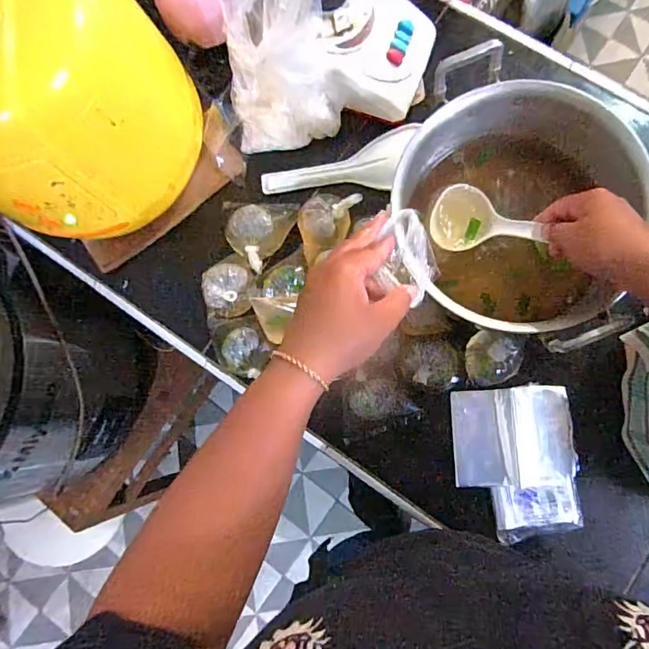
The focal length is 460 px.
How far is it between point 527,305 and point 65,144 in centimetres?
51.7

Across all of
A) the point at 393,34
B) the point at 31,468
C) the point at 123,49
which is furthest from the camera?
the point at 31,468

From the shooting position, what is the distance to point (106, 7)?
0.497m

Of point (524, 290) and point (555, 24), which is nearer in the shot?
point (524, 290)

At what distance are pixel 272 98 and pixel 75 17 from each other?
0.209 metres

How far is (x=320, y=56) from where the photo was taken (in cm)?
55.5

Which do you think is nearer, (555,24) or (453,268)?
(453,268)

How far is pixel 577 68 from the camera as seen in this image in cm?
59.3

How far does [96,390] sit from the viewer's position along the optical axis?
2.724 ft

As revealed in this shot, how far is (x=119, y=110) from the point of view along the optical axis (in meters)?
0.522

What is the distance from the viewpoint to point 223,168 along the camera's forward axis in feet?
2.170

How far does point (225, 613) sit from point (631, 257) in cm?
39.7

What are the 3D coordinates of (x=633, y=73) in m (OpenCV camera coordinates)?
(1.055, -0.856, 1.452)

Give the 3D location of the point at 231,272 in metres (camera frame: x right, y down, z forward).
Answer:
(-0.112, -0.065, 0.602)

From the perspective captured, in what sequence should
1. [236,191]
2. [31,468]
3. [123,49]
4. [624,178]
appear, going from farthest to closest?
[31,468] → [236,191] → [123,49] → [624,178]

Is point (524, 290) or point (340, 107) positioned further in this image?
point (340, 107)

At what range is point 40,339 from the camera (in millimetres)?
709

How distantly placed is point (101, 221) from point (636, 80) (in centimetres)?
172.3

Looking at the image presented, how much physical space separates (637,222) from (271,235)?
1.422 ft

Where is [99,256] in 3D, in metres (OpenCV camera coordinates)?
(-0.301, -0.093, 0.676)

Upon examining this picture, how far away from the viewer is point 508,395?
53.9cm

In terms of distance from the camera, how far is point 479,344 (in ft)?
1.792

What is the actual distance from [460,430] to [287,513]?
3.003 ft
